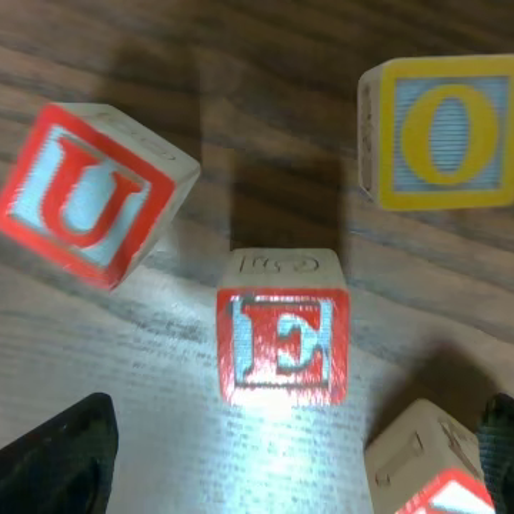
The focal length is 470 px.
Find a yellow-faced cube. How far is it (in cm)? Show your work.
Position in the image: (441, 104)
Edges: (444, 57), (444, 207)
Size in the image = 207 - 57 = 150 px
Real size ~ 2.9 cm
Depth = focal length * real size / size in the image = 470 * 2.9 / 150 = 9.1 cm
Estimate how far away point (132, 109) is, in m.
0.119
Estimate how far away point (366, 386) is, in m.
0.145
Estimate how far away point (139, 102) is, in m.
0.119
